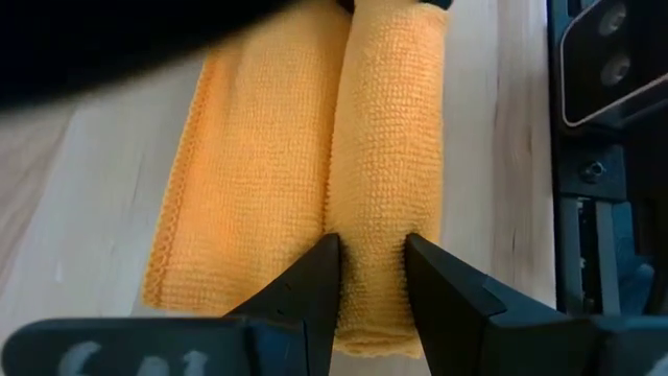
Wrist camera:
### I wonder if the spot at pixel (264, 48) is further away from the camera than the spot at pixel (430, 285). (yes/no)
yes

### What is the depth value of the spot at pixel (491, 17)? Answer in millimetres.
about 133 mm

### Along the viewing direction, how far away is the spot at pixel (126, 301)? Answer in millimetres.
about 105 mm

